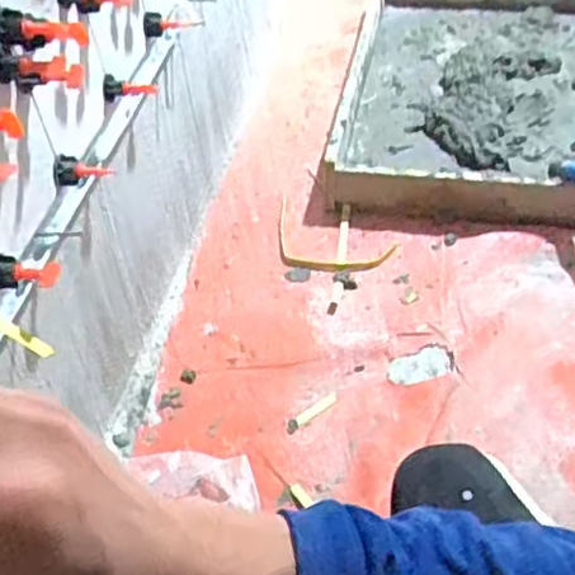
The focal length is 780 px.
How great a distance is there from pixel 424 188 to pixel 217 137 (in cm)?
39.5

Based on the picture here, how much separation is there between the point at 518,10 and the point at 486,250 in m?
0.808

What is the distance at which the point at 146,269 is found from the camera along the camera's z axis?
1134mm

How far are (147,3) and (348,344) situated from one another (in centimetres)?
53.5

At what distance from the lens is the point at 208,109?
1366 mm

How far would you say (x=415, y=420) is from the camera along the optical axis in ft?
3.355

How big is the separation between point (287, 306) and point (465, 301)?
273 millimetres

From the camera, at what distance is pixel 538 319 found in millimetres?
1137

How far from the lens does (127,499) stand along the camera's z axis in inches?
9.85

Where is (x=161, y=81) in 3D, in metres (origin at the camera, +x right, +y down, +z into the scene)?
(-0.181, -0.297, 1.137)

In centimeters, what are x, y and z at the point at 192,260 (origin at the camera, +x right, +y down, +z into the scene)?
(-15.6, -4.3, 128.0)

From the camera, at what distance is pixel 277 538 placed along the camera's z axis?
11.51 inches

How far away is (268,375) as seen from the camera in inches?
43.29

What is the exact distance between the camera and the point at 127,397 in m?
1.077

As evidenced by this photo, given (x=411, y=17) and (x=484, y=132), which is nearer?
(x=484, y=132)

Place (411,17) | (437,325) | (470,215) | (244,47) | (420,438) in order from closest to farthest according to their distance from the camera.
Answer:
(420,438)
(437,325)
(470,215)
(244,47)
(411,17)

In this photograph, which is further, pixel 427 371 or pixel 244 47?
pixel 244 47

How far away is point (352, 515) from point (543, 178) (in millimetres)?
1055

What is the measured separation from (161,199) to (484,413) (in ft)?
1.842

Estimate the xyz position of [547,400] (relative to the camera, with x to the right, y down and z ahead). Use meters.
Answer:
(0.353, 0.153, 1.036)

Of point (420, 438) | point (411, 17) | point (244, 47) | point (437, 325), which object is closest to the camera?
point (420, 438)

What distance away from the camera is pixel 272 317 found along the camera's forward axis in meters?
1.180
